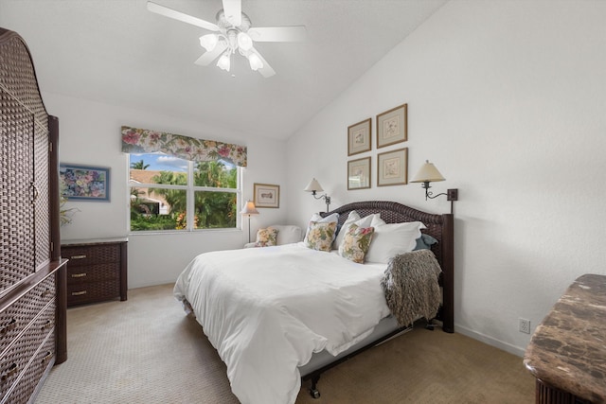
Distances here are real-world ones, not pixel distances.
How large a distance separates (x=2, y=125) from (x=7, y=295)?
770 mm

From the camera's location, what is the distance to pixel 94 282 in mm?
2893

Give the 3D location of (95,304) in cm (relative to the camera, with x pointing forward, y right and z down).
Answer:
(294, -244, 120)

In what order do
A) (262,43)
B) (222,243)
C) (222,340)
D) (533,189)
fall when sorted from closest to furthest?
(222,340) < (533,189) < (262,43) < (222,243)

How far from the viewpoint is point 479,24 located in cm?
220

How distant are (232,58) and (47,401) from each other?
308cm

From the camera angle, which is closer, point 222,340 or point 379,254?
point 222,340

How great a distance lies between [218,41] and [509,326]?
3279 millimetres

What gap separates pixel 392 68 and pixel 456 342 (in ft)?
9.43

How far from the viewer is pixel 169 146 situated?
3.62 meters

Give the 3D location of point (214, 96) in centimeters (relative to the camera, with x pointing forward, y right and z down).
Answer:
(339, -120, -144)

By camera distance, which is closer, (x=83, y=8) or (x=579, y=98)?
(x=579, y=98)

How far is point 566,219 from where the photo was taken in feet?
5.74

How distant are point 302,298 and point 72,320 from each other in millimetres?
2608

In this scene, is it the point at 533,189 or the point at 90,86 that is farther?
the point at 90,86

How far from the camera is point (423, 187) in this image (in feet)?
8.42

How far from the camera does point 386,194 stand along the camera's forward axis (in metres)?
3.02

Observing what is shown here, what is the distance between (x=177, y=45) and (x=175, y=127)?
141cm

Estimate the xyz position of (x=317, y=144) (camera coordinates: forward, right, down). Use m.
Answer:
(4.05, 0.24, -0.93)

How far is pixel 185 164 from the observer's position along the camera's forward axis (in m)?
3.93

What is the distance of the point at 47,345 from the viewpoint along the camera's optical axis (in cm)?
164

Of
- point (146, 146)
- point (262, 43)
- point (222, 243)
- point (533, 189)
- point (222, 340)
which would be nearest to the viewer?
point (222, 340)

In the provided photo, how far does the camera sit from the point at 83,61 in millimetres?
2582
